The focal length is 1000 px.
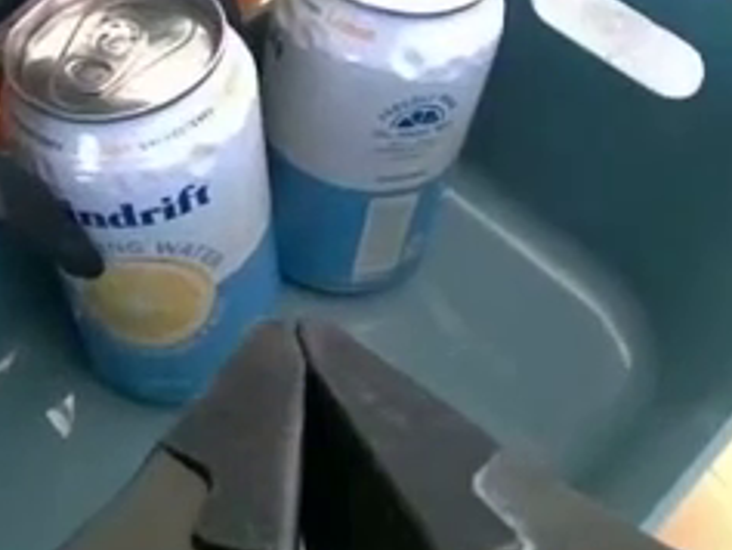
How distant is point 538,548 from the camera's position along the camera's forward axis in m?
0.065

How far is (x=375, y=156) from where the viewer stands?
0.970 ft

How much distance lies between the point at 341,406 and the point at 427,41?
19.5 centimetres

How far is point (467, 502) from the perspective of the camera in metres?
0.071

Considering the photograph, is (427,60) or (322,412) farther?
(427,60)

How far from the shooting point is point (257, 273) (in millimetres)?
288

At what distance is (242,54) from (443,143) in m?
0.078

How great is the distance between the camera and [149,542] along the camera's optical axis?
61 millimetres

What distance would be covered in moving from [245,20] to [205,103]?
0.068 m

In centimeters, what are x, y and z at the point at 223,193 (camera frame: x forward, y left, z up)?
(25.0, 3.7, 2.1)

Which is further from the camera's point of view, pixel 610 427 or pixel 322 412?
pixel 610 427

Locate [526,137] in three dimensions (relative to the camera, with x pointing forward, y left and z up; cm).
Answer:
(36.4, -5.5, 4.9)

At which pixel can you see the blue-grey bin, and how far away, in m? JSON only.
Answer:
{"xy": [705, 149], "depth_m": 0.320}

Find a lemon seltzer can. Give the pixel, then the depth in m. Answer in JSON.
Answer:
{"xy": [134, 186], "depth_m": 0.234}

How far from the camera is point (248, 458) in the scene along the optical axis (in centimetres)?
7.4

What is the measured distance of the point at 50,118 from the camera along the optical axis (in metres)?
0.227

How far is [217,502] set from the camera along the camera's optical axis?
0.222 ft

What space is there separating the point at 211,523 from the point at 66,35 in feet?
0.646

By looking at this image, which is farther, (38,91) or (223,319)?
(223,319)
